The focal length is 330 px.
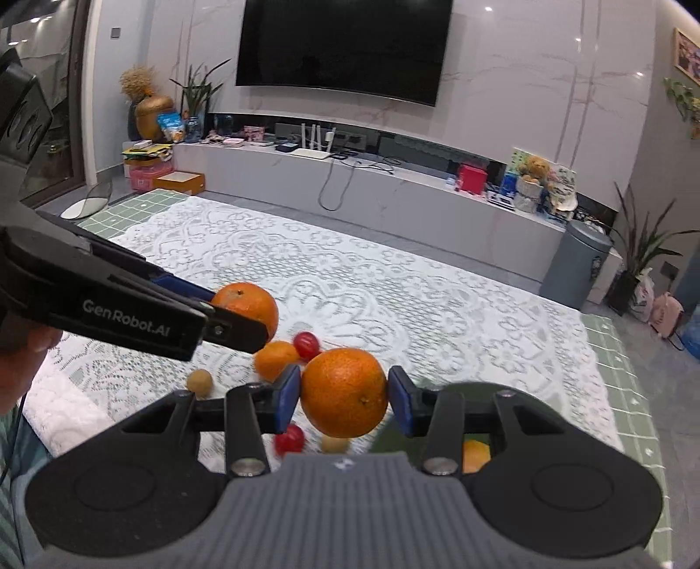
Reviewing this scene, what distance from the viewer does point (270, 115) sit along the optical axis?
180.8 centimetres

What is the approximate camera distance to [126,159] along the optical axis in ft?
5.933

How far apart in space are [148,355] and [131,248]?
0.922ft

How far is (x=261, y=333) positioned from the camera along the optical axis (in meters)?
0.175

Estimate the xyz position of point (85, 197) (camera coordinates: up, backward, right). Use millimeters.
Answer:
(740, -1821, -1973)

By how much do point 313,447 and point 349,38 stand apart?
182.3 centimetres

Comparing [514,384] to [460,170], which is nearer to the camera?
[514,384]

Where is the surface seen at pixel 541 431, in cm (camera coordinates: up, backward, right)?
(-3.5, -6.9, 5.1)

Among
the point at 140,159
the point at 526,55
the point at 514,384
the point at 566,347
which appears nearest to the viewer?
the point at 514,384

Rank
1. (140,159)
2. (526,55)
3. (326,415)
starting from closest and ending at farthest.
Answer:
(326,415), (526,55), (140,159)

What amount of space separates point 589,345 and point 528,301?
14.3cm

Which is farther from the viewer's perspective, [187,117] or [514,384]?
[187,117]

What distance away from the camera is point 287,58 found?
58.56 inches

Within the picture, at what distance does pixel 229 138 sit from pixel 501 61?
5.354 feet

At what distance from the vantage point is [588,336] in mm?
463

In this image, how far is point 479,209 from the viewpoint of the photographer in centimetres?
145.0

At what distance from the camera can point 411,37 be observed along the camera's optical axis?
1244 mm

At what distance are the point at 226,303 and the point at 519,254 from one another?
161.3 centimetres

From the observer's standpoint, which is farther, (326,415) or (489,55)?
(489,55)

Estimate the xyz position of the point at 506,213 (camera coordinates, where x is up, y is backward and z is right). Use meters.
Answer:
(0.389, -1.409, 0.776)

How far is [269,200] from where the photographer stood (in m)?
1.797

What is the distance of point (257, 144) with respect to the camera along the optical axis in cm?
180.3

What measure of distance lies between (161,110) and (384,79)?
1.567m
